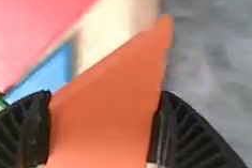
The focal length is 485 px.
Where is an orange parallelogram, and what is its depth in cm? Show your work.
Pixel: (101, 142)
Edges: (49, 136), (148, 152)
Apparent size = sqrt((148 - 49)^2 + (152 - 136)^2) = 100 px
True size ≈ 2.6 cm
Distance = focal length * true size / apparent size = 485 * 2.6 / 100 = 12.6 cm
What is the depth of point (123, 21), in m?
0.182
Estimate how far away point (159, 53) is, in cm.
11.5
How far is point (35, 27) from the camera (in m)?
0.180
